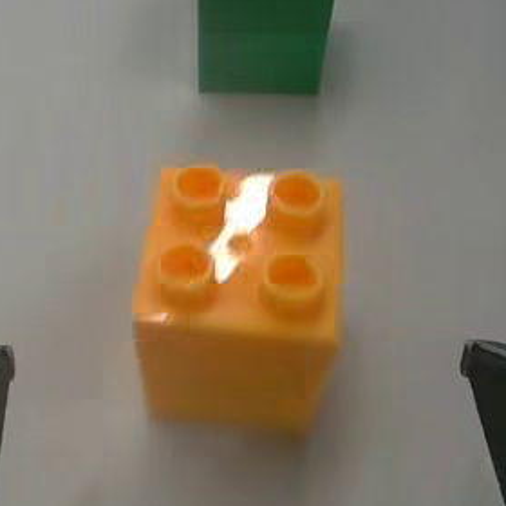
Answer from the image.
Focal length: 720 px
Determine the length of the yellow-orange cube. Measure in metres. Leave out the unit.
Answer:
0.043
With the gripper opened to 0.07 meters, will the yellow-orange cube fit between the fingers? Reply YES or NO.
Answer:
YES
How far is the yellow-orange cube from me, looking through this camera in metres? Leave out the unit.
Answer:
0.107
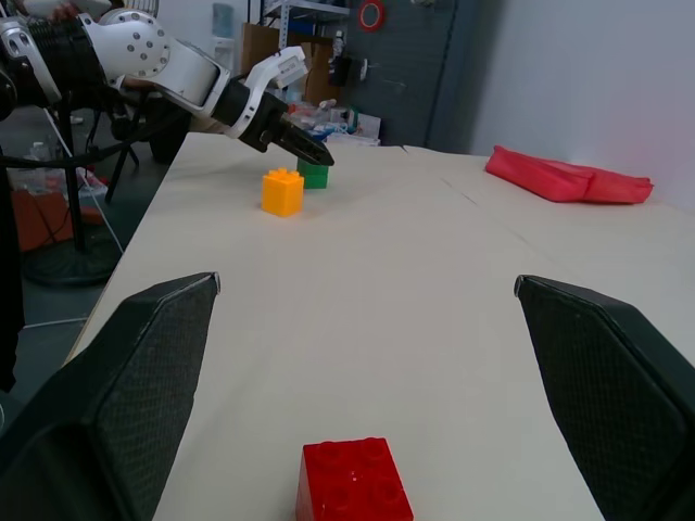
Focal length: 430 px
How far is the green cube at (315,174) from me, looking through this camera in metres? Leave out the unit.
Answer:
0.501
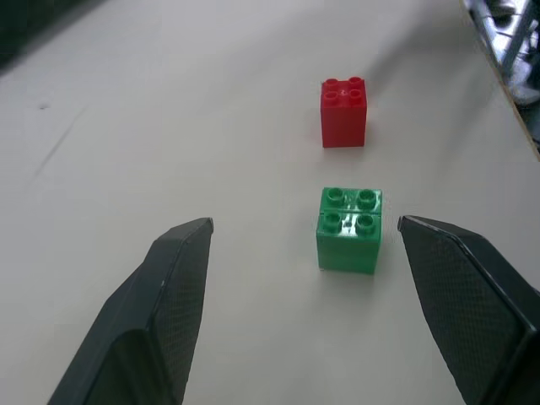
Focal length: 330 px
How far is the green cube from me, looking through this camera in metres? Leave out the unit.
Answer:
0.169
